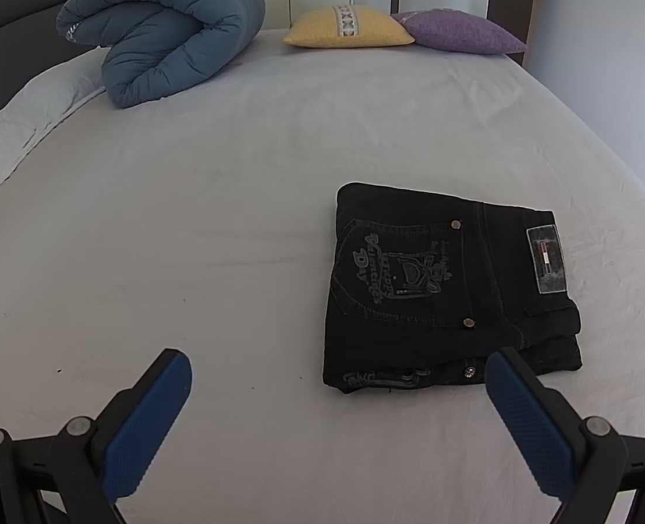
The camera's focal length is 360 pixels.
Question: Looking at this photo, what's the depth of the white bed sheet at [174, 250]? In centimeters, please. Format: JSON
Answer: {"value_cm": 41.9}

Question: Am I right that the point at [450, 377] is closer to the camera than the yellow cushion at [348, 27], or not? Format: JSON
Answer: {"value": true}

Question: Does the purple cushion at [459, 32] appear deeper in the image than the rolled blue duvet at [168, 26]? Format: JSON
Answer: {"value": true}

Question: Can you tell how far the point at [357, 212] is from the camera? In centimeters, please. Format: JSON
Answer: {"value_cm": 42.6}

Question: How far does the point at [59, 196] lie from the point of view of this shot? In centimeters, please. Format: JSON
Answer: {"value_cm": 53.2}

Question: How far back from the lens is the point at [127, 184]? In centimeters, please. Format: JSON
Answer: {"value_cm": 53.6}

